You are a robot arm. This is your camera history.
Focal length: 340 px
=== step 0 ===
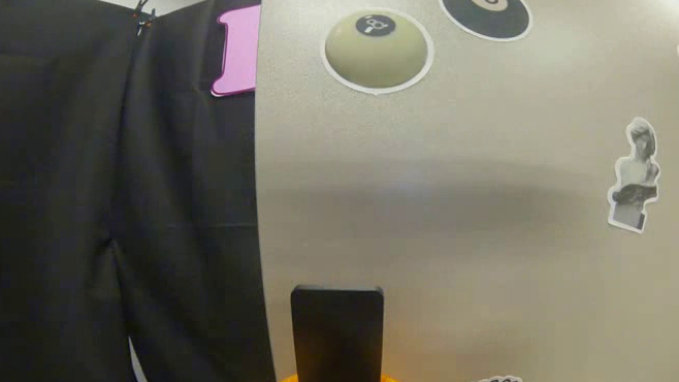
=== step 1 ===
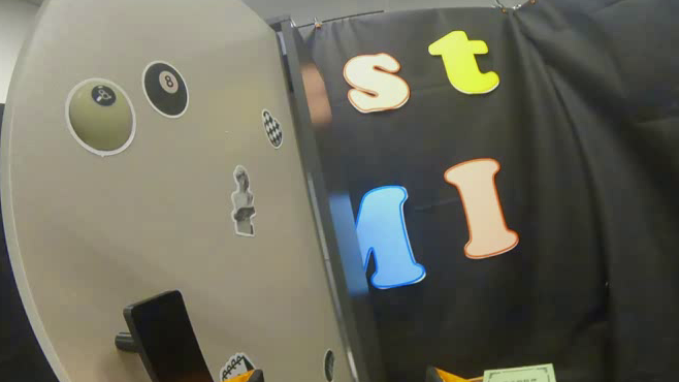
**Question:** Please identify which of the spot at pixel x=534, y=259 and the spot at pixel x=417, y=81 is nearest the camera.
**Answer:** spot at pixel x=534, y=259

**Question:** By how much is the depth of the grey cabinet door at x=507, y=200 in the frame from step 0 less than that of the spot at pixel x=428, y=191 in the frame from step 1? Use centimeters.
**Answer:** 76.2

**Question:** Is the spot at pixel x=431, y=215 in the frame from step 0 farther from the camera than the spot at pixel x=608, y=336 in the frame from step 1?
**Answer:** no

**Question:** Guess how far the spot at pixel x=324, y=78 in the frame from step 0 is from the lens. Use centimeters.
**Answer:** 13.3

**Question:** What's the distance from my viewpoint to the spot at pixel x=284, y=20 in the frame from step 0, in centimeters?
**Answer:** 13.9

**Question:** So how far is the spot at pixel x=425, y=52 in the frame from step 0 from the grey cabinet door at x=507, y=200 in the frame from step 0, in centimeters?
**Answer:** 8.0

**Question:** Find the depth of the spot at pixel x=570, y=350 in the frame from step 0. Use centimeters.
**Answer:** 11.5

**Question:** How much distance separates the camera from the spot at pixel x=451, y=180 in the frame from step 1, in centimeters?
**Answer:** 88.4

